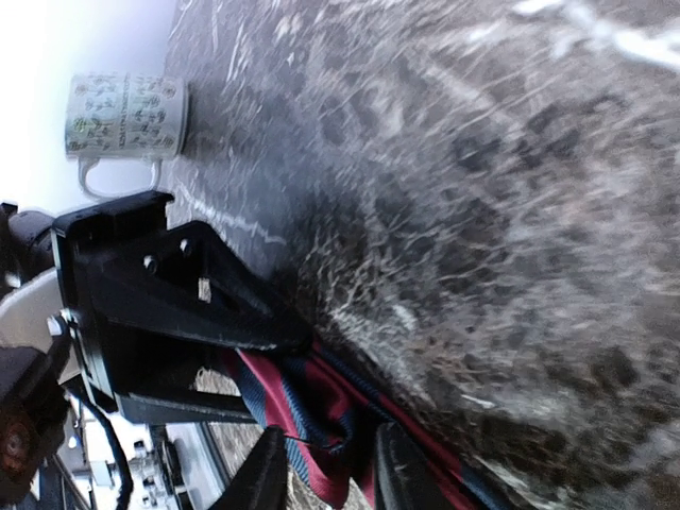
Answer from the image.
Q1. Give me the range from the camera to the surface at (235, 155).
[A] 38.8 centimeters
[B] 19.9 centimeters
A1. B

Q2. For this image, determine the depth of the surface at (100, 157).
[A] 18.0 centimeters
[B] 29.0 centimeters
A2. B

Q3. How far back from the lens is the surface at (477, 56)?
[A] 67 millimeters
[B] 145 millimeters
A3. A

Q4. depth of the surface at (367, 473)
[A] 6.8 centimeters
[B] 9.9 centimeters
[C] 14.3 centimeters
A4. B

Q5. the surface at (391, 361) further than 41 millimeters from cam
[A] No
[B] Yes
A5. B

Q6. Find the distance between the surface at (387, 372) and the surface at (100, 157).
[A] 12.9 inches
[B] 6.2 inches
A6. A

